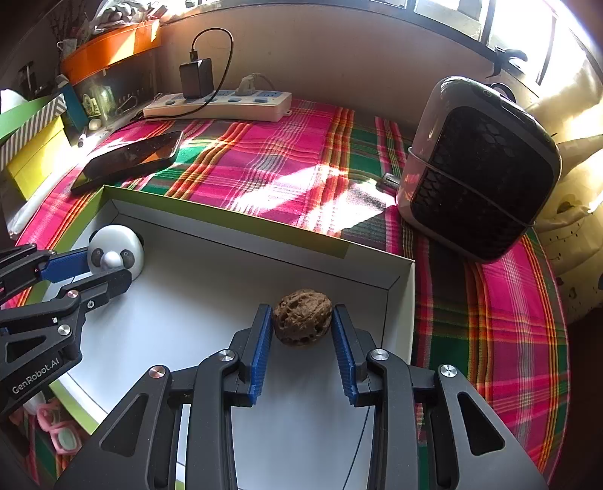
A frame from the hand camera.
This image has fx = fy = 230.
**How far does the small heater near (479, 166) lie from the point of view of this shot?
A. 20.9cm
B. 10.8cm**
B. 10.8cm

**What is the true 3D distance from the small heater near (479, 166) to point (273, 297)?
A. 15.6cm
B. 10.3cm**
A. 15.6cm

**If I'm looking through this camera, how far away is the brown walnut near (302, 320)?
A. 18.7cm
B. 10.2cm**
B. 10.2cm

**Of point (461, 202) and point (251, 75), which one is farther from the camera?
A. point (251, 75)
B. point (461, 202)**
A. point (251, 75)

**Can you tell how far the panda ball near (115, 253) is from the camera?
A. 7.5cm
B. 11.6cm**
B. 11.6cm

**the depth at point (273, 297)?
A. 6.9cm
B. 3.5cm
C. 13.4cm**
C. 13.4cm

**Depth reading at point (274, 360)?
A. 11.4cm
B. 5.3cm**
A. 11.4cm

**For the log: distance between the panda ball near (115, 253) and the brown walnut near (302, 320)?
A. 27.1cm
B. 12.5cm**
B. 12.5cm

